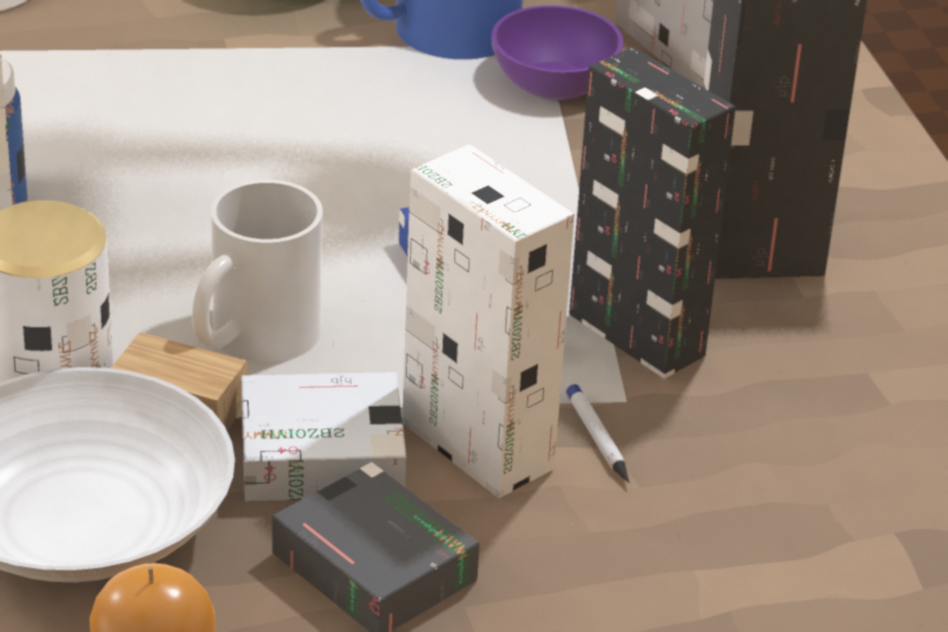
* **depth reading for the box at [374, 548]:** 4.6 ft
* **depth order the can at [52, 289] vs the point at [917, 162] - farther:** the point at [917, 162]
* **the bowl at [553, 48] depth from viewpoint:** 6.1 ft
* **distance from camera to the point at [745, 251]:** 5.4 ft
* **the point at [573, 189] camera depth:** 5.7 ft
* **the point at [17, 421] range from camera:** 4.9 ft
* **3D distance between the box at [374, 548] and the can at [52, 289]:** 0.8 ft
